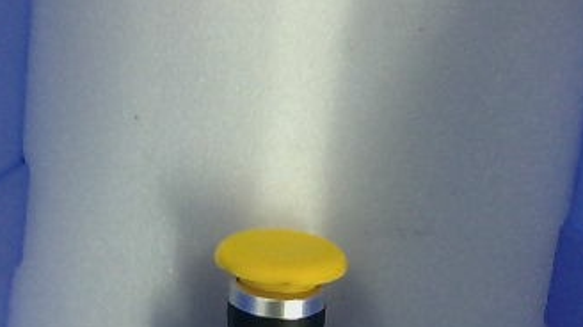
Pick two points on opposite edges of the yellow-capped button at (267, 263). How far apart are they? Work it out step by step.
Physical size ≈ 3.9 cm
Endpoints: (217, 263), (347, 263)
Apparent size = 347 - 217 = 130 px
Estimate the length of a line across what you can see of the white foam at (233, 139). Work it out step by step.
Physical size ≈ 17.2 cm
Endpoints: (26, 123), (570, 167)
Apparent size = √((570 - 26)² + (167 - 123)²) = 546 px
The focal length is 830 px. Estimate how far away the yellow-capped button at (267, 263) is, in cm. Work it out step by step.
Distance from the camera = focal length · physical size / apparent size = 830 · 3.9 / 130 = 24.9 cm
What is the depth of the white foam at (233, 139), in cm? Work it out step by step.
Distance from the camera = focal length · physical size / apparent size = 830 · 17.2 / 546 = 26.1 cm
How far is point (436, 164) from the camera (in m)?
0.26
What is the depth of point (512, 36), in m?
0.26
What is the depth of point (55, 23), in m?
0.25
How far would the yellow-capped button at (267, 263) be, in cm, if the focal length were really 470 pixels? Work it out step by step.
Distance from the camera = focal length · physical size / apparent size = 470 · 3.9 / 130 = 14.1 cm
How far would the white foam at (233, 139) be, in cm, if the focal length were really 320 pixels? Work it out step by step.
Distance from the camera = focal length · physical size / apparent size = 320 · 17.2 / 546 = 10.1 cm
